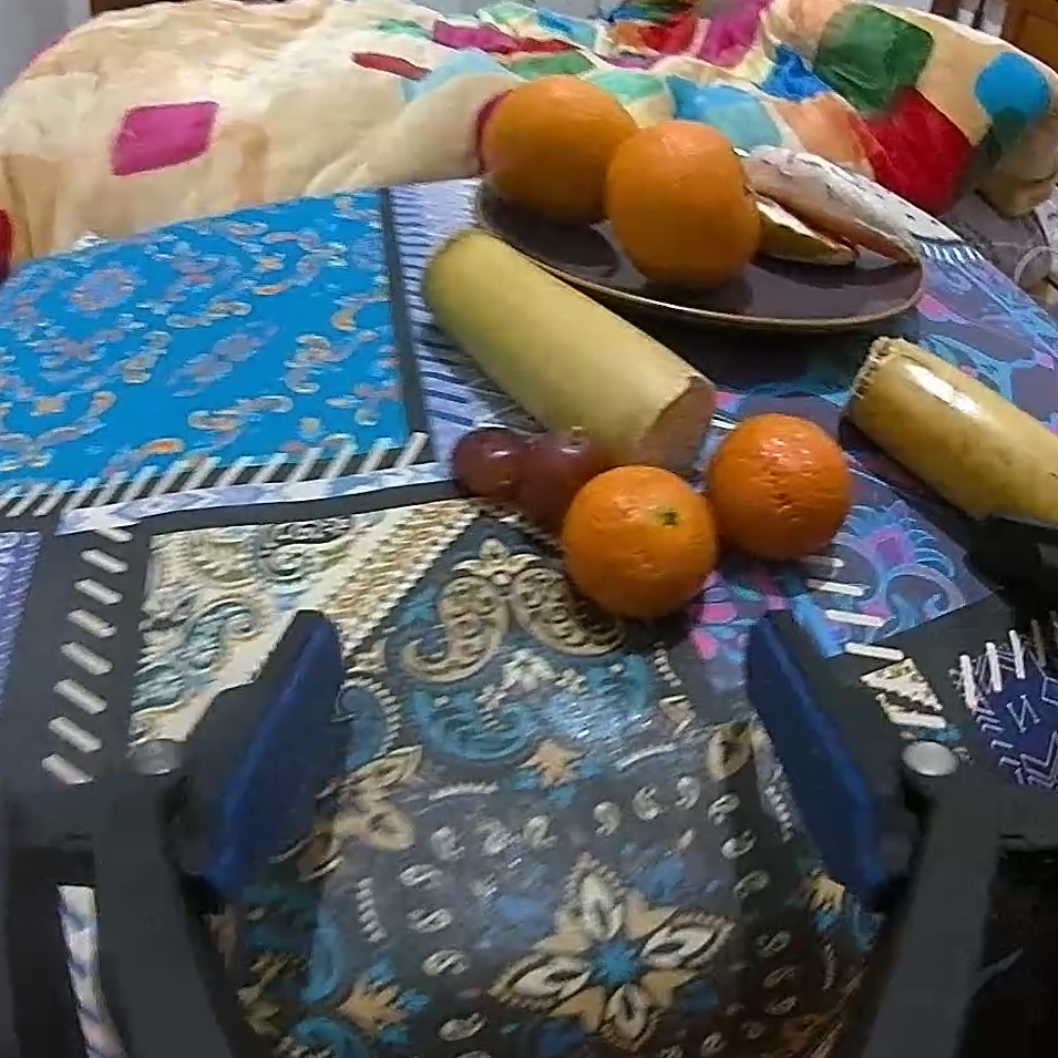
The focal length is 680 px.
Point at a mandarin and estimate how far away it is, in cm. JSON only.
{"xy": [639, 536], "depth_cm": 13.5}
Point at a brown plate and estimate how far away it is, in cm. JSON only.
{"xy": [774, 291], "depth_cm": 25.3}
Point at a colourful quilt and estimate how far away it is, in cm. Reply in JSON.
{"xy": [202, 106], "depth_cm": 47.4}
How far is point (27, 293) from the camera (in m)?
0.243
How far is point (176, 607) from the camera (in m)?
0.142
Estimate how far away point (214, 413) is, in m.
0.193
